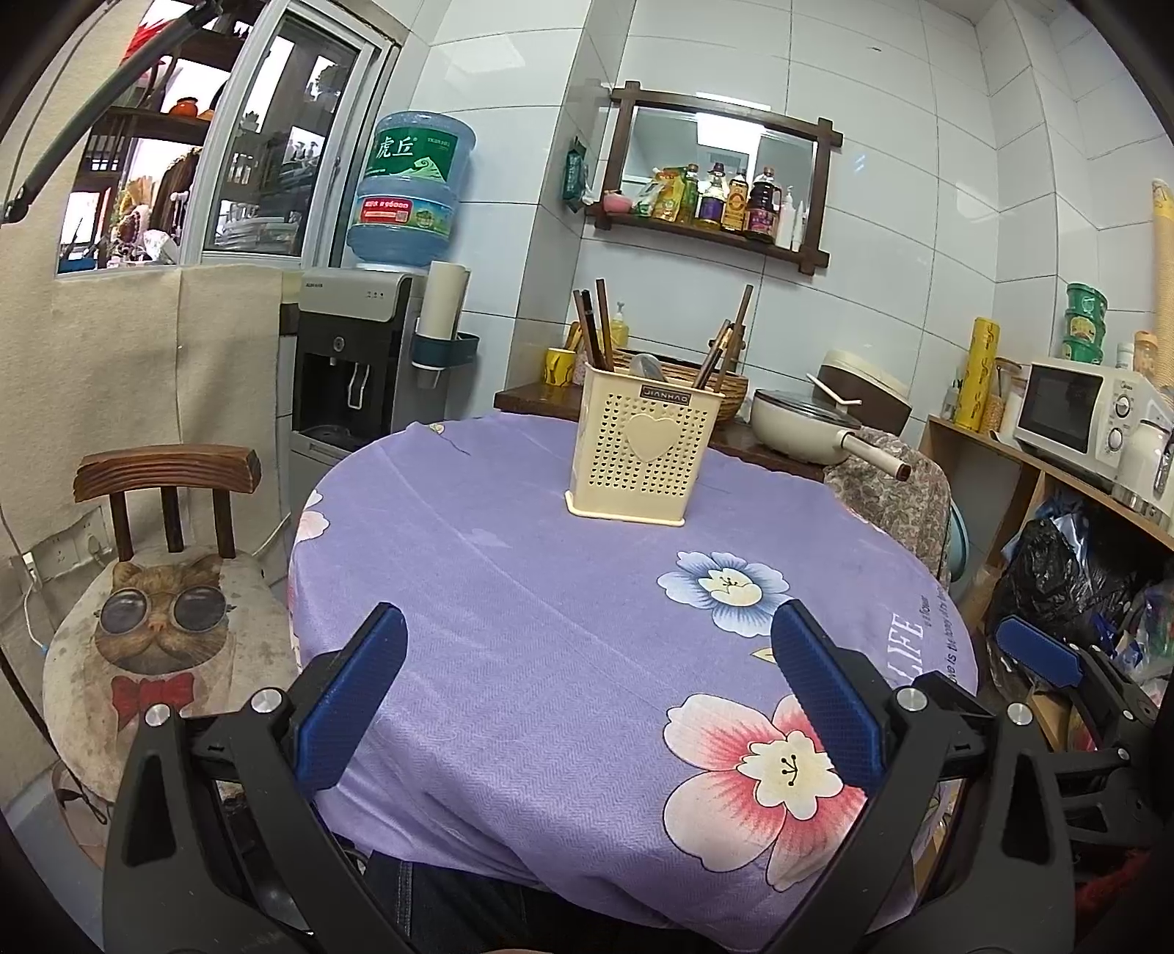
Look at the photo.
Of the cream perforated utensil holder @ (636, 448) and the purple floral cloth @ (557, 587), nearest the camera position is the purple floral cloth.
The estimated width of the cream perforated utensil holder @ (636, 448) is 13.5 cm.
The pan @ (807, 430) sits 91.0 cm from the camera.
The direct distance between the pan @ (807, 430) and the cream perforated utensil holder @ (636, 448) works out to 62.8 cm.
